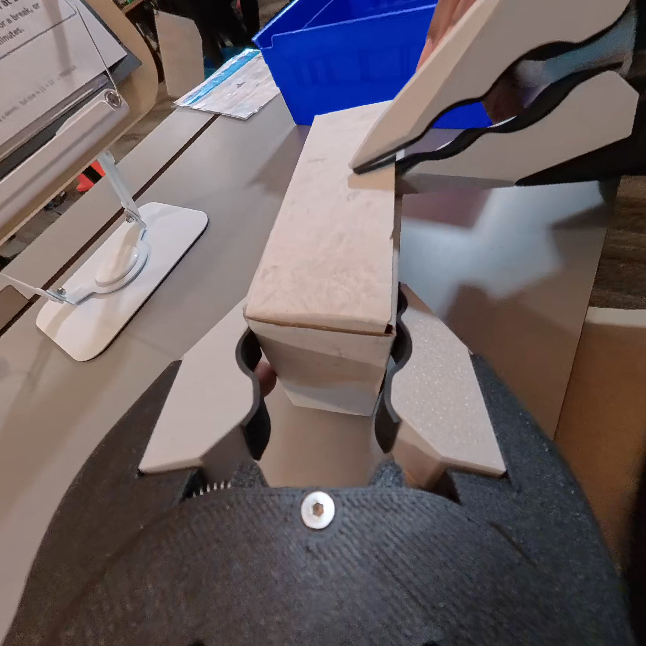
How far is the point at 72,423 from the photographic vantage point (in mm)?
263

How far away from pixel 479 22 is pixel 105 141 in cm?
29.0

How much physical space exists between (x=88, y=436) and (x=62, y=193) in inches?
139.04

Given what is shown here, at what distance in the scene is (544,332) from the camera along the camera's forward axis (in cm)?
18.0

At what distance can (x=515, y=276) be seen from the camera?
0.204 m

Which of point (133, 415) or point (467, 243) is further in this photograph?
point (467, 243)

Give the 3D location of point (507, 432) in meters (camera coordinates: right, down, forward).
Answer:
(0.045, 0.027, 0.068)

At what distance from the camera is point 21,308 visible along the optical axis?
0.393 m

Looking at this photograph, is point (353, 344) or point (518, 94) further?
point (518, 94)

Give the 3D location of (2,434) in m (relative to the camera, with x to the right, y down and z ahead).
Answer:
(-0.326, 0.113, 0.284)

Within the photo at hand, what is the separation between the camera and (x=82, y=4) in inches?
8.72

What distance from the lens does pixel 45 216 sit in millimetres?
2497

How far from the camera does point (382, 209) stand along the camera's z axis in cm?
10.8

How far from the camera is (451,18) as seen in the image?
0.398ft

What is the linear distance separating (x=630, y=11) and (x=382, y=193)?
0.337ft

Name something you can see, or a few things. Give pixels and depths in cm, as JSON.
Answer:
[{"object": "blue bin", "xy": [346, 63], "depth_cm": 29.5}]

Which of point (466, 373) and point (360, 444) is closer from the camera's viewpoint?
point (466, 373)

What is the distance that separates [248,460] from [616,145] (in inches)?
6.79
